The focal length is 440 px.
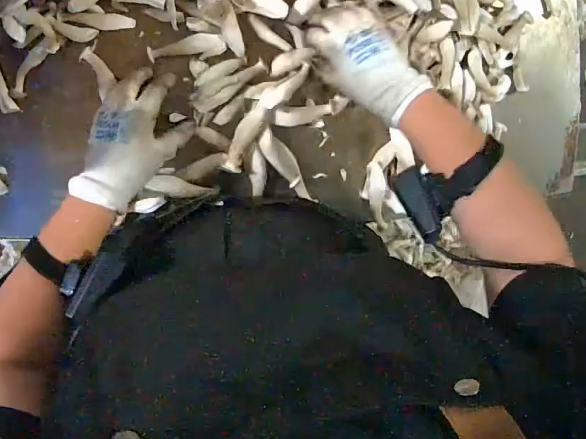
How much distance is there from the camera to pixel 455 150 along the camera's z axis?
0.395m

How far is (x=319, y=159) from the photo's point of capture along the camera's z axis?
0.563m

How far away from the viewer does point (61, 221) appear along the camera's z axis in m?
0.375

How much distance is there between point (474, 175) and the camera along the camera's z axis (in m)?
0.383

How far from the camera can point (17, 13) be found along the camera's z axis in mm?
394

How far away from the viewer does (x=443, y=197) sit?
1.288 ft
